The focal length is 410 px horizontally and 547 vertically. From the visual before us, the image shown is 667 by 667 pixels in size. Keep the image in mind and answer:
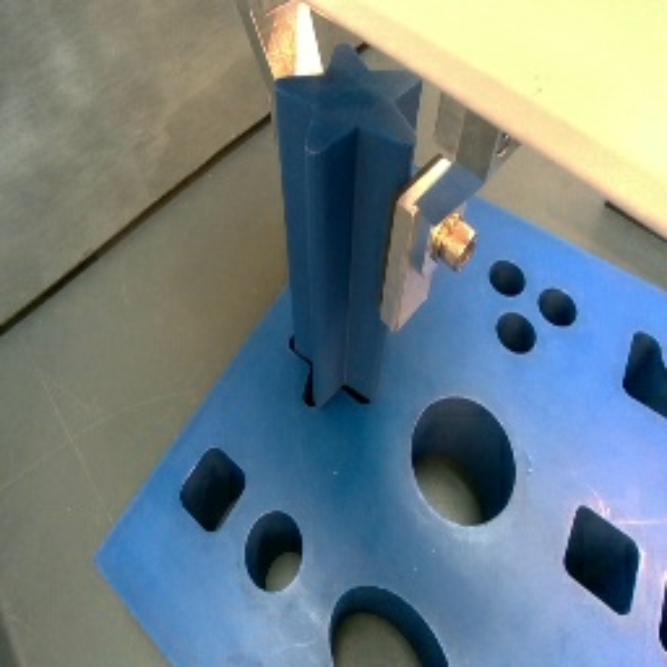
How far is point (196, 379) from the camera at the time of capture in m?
0.253

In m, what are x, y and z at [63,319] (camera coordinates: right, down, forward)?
(-0.180, -0.009, 0.278)

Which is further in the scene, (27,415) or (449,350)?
(27,415)

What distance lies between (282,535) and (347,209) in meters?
0.117

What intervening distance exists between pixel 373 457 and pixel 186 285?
0.578 ft

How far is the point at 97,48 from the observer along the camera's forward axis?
0.291 m

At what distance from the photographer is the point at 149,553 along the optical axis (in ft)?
0.527

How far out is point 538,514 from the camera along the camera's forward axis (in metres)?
0.160

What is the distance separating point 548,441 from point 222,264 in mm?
220

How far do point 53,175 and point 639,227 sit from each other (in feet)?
1.374

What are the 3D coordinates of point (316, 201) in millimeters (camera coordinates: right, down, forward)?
(-3, -29, 118)

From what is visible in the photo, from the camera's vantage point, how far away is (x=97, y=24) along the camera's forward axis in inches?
11.44

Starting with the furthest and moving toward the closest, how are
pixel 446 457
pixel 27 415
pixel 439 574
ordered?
pixel 27 415 > pixel 446 457 > pixel 439 574

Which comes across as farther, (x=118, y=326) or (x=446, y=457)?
(x=118, y=326)

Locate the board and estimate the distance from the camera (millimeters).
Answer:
(209, 561), 158 millimeters

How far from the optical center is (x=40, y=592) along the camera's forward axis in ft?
0.662

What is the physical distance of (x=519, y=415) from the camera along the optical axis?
179 mm

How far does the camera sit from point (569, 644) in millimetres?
141
